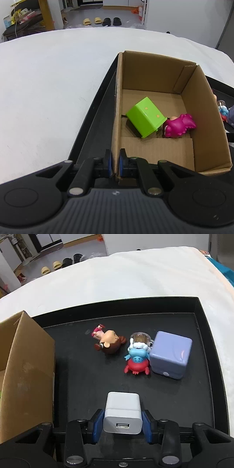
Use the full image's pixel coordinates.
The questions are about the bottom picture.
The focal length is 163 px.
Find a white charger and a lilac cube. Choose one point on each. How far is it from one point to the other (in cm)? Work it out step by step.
White charger: pixel (123, 413), depth ≈ 12.2 cm
Lilac cube: pixel (170, 355), depth ≈ 15.7 cm
Offset across the image ≈ 6.8 cm
Depth offset = 15.7 - 12.2 = 3.5 cm
Distance = sqrt(offset across the image^2 + depth offset^2) = sqrt(6.8^2 + 3.5^2) = 7.6 cm
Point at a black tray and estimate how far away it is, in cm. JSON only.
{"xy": [203, 321], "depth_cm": 19.2}
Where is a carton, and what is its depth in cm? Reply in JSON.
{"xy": [31, 369], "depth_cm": 14.5}
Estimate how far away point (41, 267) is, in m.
1.490
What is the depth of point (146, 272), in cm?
29.7
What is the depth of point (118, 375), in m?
0.199
